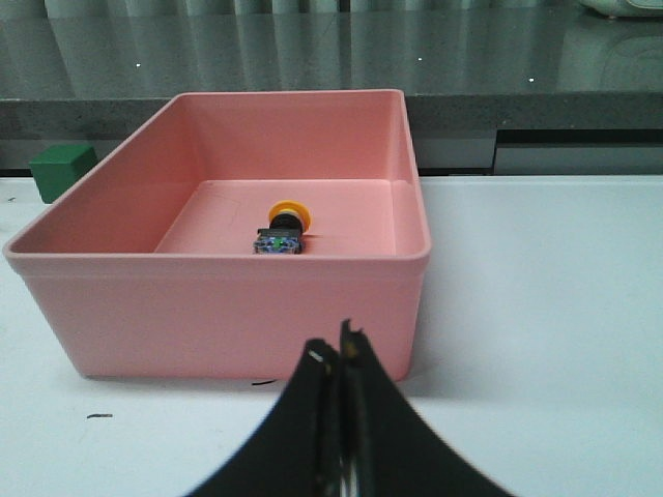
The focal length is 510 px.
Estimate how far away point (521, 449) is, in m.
0.28
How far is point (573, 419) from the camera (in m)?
0.29
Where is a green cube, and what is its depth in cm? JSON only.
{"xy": [60, 165], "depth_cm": 53.2}
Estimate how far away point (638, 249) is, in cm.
44.1
